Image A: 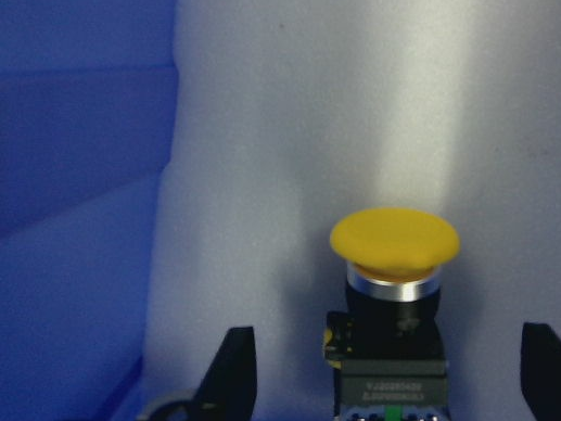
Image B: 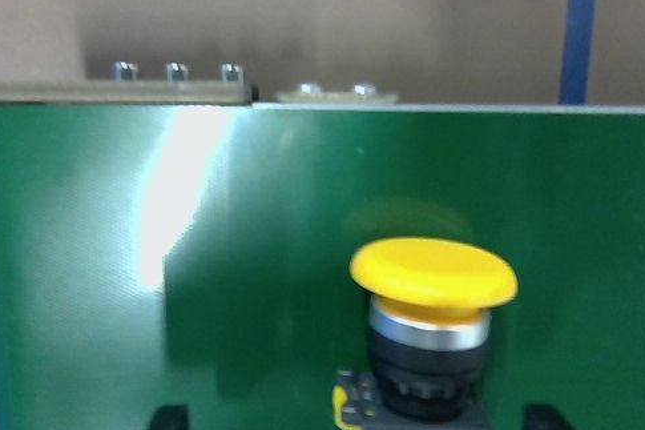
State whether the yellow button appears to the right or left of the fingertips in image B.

Right

